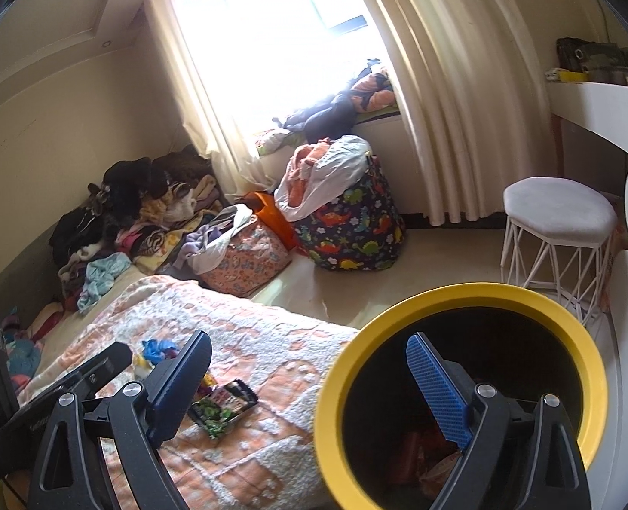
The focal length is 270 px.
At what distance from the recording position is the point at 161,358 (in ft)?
1.05

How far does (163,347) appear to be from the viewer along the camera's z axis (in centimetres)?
34.9

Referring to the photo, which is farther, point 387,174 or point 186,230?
point 186,230

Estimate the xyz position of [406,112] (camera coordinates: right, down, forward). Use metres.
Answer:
(0.389, -0.597, 0.940)

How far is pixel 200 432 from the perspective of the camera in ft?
0.74

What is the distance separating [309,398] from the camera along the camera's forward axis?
25.0 centimetres

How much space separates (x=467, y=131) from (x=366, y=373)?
3.493ft

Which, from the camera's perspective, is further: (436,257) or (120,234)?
(120,234)

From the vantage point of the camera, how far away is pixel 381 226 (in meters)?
1.15

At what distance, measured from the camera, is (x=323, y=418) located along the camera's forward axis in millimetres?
194

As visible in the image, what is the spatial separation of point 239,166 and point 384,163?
93.1cm

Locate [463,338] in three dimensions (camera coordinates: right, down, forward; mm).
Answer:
(181, 99, 271)

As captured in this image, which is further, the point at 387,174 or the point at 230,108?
the point at 230,108

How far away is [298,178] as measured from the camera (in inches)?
44.77

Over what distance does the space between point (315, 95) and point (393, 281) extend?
1.27 m

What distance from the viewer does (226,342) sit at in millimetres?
369

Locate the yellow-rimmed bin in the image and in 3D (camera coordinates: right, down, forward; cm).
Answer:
(461, 300), at (16.5, 4.9, 25.9)

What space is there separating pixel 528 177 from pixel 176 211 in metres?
1.99

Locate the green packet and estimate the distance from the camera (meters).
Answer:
(220, 406), 0.246 meters
